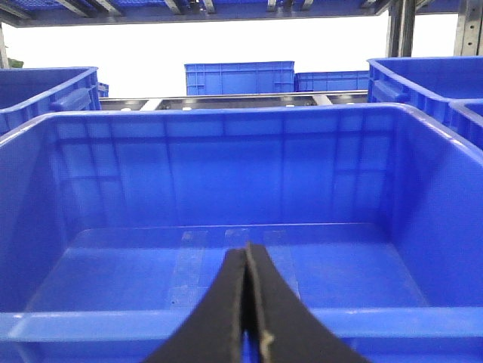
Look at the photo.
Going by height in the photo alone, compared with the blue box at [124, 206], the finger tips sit lower.
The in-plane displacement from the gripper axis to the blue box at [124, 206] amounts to 15 cm left and 13 cm down.
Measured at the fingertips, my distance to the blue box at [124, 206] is 38 cm.
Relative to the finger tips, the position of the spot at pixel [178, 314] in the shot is lower.
